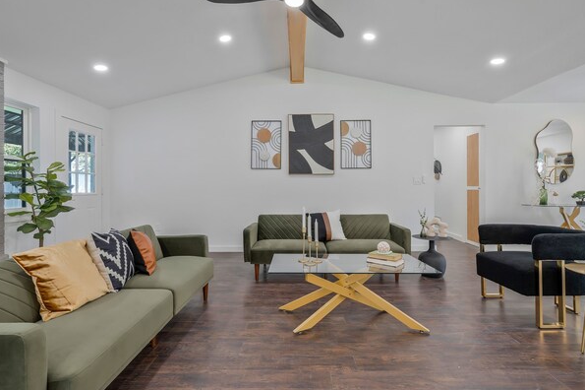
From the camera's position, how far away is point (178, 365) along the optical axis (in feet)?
6.79

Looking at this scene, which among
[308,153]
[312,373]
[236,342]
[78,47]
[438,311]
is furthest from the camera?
[308,153]

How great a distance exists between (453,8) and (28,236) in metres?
5.39

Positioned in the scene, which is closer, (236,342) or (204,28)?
(236,342)

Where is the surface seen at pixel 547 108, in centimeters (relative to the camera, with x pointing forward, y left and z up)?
(544, -424, 144)

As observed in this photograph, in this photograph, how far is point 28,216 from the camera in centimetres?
393

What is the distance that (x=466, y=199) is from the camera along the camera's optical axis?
650 cm

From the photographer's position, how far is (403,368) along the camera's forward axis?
2.02 meters

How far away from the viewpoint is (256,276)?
3.95 m

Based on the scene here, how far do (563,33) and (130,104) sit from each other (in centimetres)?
601

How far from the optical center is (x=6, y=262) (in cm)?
178

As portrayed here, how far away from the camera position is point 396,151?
18.0 feet

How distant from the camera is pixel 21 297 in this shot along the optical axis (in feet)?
5.63

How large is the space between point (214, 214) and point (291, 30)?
3150mm

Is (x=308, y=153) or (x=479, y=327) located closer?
(x=479, y=327)

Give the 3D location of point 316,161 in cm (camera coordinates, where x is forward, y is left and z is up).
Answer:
(546, -39, 57)

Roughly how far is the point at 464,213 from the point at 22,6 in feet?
23.6

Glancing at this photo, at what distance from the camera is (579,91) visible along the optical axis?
480 centimetres

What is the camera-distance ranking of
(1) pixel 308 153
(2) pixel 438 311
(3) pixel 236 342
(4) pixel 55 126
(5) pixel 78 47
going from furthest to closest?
(1) pixel 308 153
(4) pixel 55 126
(5) pixel 78 47
(2) pixel 438 311
(3) pixel 236 342

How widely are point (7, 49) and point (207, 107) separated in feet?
8.77

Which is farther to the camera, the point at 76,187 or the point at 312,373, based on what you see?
the point at 76,187

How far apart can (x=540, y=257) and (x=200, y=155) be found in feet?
15.6

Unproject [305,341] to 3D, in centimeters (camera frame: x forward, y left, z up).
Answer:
(238, -9, -105)
